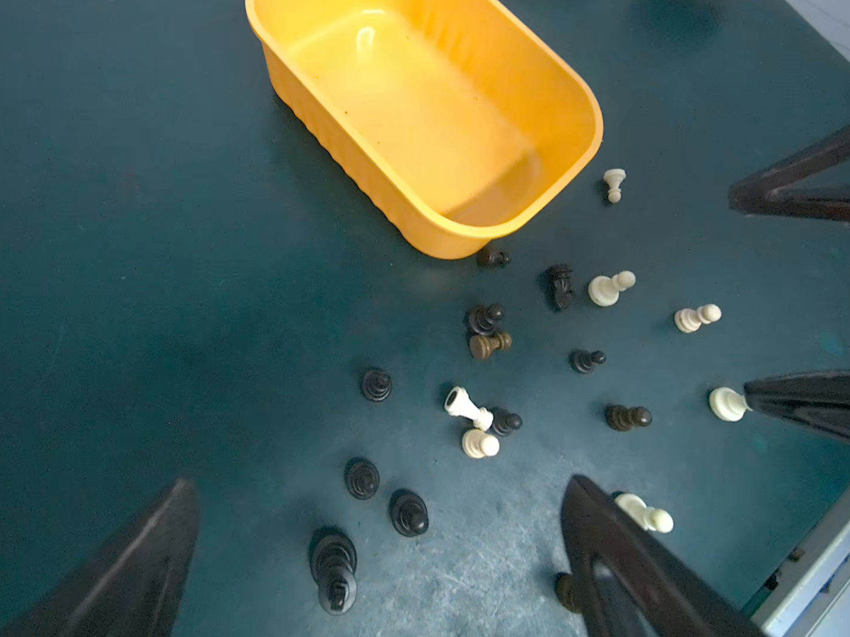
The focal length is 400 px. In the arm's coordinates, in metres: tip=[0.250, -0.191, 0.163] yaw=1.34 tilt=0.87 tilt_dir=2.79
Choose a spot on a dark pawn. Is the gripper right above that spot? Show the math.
Dark pawn: at (376, 379)
Going straight down, the gripper lands at: (342, 479)
Error right in the image ≈ 0.020 m
Error up in the image ≈ 0.053 m
Image right, in the arm's axes = (cos(yaw), sin(yaw)) = (cos(1.34), sin(1.34)) = (0.229, 0.973)
Image up, in the arm's axes = (-sin(yaw), cos(yaw)) = (-0.973, 0.229)
Move = error right · image right + error up · image up = 0.020 · (0.229, 0.973) + 0.053 · (-0.973, 0.229) = (-0.047, 0.032) m
Target = tip + move = (0.250, -0.191) + (-0.047, 0.032) = (0.203, -0.159) m
Length of the move = √((-0.047)² + 0.032²) = 0.057 m
Lined up (within 0.02 m)? 0.057 ≥ 0.02, so no
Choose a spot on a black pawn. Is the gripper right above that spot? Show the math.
Black pawn: at (586, 360)
Going straight down, the gripper lands at: (342, 479)
Error right in the image ≈ 0.163 m
Error up in the image ≈ 0.067 m
Image right, in the arm's axes = (cos(yaw), sin(yaw)) = (cos(1.34), sin(1.34)) = (0.229, 0.973)
Image up, in the arm's axes = (-sin(yaw), cos(yaw)) = (-0.973, 0.229)
Move = error right · image right + error up · image up = 0.163 · (0.229, 0.973) + 0.067 · (-0.973, 0.229) = (-0.028, 0.174) m
Target = tip + move = (0.250, -0.191) + (-0.028, 0.174) = (0.222, -0.017) m
Length of the move = √((-0.028)² + 0.174²) = 0.176 m
Lined up (within 0.02 m)? 0.176 ≥ 0.02, so no
